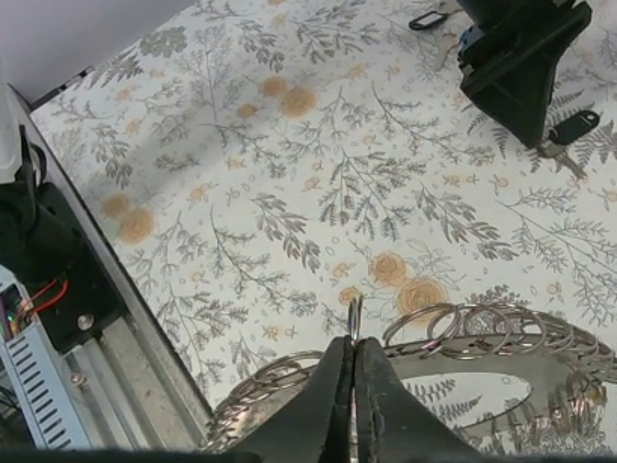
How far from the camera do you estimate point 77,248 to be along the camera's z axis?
56.9 centimetres

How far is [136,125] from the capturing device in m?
0.67

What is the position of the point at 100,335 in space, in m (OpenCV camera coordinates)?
(-0.183, 0.093, 0.531)

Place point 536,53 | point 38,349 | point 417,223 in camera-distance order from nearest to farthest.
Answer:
point 536,53, point 417,223, point 38,349

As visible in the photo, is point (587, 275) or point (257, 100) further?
point (257, 100)

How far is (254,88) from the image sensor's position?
64.4 cm

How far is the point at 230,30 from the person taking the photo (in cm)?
70.7

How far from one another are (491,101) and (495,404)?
22.7 centimetres

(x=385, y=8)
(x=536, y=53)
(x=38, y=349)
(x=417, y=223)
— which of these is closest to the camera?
(x=536, y=53)

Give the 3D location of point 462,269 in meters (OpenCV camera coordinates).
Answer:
(0.123, 0.030, 0.462)

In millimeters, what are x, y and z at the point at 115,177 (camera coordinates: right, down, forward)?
(-198, -55, 633)

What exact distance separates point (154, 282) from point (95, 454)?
52.5 centimetres

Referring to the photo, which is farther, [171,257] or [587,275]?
[171,257]

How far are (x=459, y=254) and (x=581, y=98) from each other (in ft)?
0.62

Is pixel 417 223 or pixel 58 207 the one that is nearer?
pixel 417 223

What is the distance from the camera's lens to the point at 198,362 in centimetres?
48.7

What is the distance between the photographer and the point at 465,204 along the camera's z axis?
1.619ft

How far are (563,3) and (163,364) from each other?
1.336 feet

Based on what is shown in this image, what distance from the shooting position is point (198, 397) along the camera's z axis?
0.47 metres

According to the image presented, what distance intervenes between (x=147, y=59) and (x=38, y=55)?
6.10 inches

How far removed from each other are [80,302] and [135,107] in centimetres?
24.4

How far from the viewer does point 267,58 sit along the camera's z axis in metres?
0.66

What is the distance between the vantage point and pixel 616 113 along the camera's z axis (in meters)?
0.50
